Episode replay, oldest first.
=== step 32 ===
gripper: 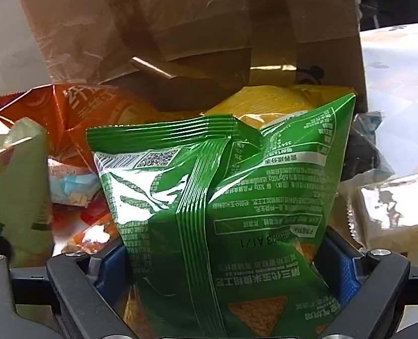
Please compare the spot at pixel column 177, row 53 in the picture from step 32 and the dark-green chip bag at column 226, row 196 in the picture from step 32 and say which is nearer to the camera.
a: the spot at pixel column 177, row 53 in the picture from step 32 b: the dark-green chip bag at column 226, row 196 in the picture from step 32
b
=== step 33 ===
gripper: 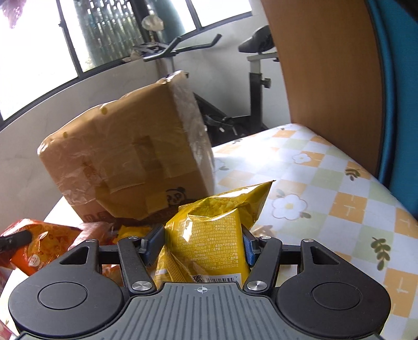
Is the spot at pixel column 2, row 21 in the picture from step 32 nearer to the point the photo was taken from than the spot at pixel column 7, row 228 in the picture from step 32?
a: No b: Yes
a
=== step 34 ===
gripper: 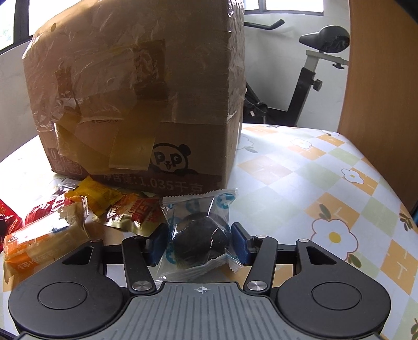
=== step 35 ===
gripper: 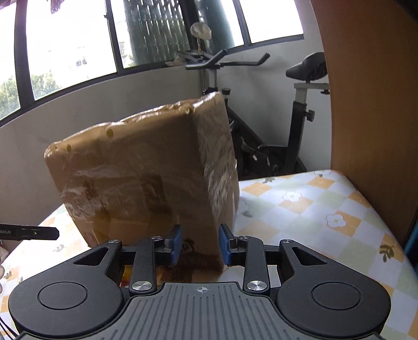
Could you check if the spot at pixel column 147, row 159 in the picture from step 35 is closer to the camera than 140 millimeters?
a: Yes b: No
b
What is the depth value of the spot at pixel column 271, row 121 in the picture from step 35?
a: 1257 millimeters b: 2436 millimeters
a
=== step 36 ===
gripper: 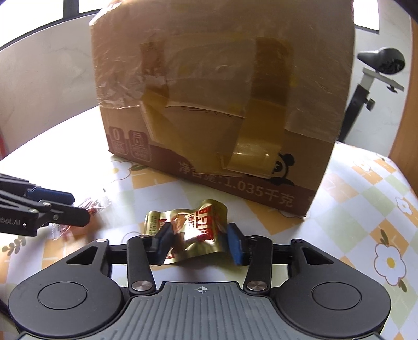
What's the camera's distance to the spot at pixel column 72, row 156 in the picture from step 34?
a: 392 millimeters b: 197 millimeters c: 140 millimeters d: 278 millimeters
c
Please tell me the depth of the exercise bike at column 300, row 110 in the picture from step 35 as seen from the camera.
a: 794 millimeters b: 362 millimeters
a
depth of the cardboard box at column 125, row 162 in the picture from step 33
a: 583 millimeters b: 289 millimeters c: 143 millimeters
b
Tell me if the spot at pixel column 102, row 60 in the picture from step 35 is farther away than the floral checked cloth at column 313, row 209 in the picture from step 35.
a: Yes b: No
a
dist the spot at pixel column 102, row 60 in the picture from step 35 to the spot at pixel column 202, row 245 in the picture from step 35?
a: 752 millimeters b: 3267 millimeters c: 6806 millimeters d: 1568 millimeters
d
